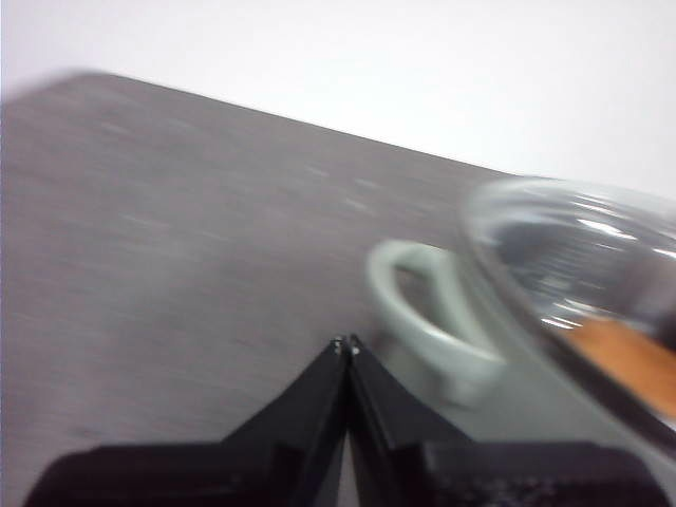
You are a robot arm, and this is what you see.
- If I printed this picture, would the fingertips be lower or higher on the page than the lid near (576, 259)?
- Lower.
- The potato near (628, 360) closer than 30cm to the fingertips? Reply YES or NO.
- YES.
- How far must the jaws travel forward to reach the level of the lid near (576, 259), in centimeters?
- 15.3cm.
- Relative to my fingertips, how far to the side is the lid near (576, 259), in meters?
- 0.137m right.
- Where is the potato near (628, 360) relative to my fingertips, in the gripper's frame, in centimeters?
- 16.8cm right, 8.8cm down, 13.1cm forward.
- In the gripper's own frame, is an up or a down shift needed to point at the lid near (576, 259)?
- Down.
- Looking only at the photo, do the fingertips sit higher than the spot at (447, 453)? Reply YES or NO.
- YES.
